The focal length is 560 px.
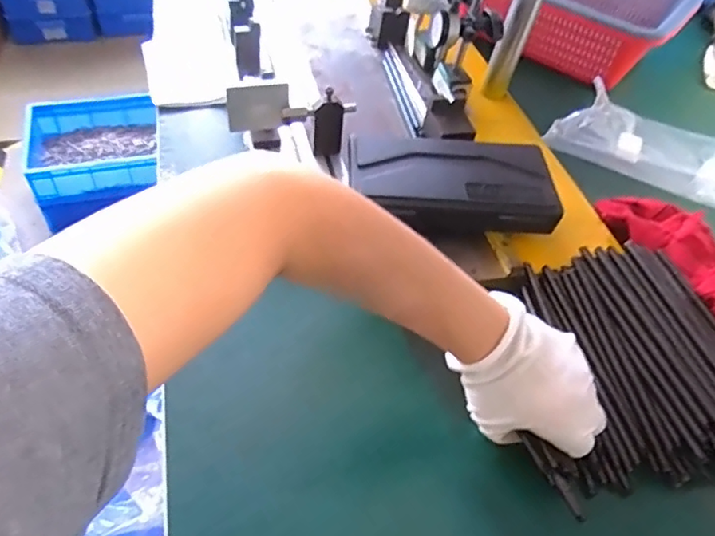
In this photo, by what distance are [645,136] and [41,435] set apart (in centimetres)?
74.5

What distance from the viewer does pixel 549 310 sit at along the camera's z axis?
1.696 feet

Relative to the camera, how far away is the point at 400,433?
0.485 metres

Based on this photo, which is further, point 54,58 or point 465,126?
point 54,58

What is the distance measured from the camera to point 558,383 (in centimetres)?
37.8

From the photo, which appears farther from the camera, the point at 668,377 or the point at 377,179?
the point at 377,179

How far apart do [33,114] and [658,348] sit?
140.9 centimetres

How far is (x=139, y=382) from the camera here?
0.185m

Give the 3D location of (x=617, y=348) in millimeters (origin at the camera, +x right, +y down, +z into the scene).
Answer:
(209, 65, 462)

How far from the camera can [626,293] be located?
0.474 metres

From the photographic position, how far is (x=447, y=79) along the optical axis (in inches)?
26.54

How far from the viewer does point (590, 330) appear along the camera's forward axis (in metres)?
0.483

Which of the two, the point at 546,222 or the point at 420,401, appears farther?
the point at 546,222

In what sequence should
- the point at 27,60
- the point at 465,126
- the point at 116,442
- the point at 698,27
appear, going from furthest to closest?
the point at 27,60 > the point at 698,27 > the point at 465,126 > the point at 116,442

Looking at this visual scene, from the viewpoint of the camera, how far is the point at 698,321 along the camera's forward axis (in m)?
0.474

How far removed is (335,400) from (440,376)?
0.093 meters

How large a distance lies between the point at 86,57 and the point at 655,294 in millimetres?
1861

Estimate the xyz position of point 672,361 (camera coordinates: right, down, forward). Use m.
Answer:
(0.239, 0.071, 0.437)

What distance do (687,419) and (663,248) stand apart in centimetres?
18.6

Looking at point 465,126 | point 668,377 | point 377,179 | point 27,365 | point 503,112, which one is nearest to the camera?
point 27,365

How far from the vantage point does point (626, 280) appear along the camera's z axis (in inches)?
18.97

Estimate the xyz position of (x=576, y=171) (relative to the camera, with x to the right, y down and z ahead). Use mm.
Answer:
(300, -133, 783)

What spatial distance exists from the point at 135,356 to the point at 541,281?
42.3 cm
